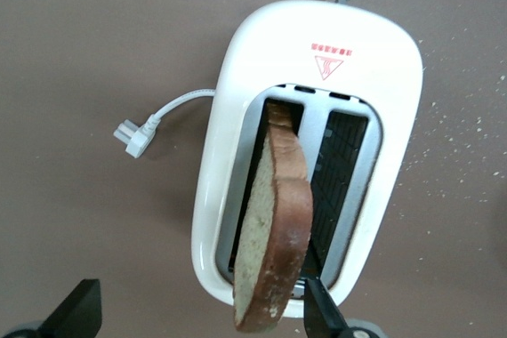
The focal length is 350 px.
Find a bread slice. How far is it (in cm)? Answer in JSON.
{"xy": [277, 225], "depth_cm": 15.5}
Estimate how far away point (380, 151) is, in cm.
21.7
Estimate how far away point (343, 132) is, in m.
0.231
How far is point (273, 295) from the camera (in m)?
0.163
